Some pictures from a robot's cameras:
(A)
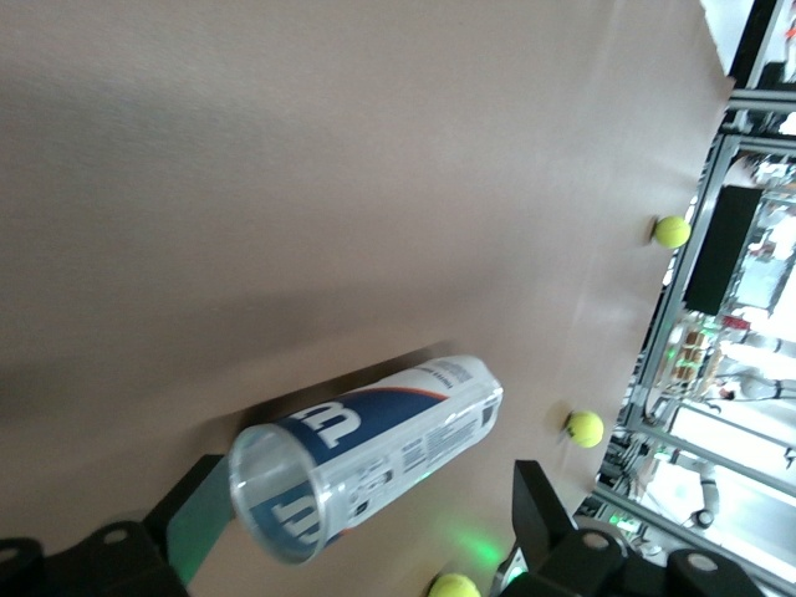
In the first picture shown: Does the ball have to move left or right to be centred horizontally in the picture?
left
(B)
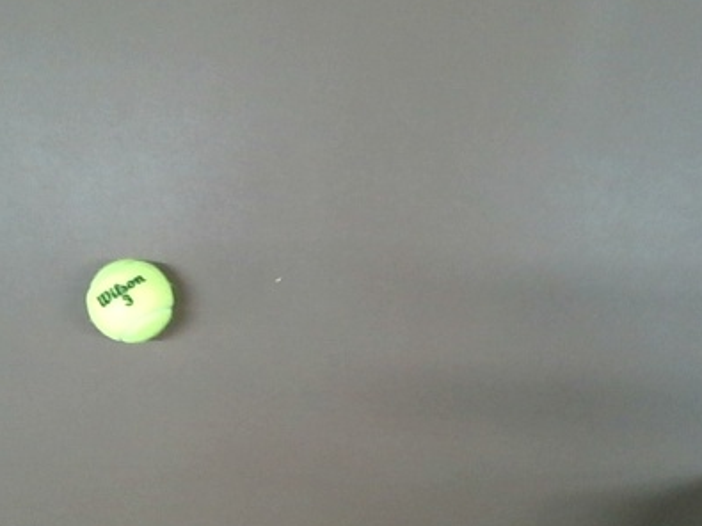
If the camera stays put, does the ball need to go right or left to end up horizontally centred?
right
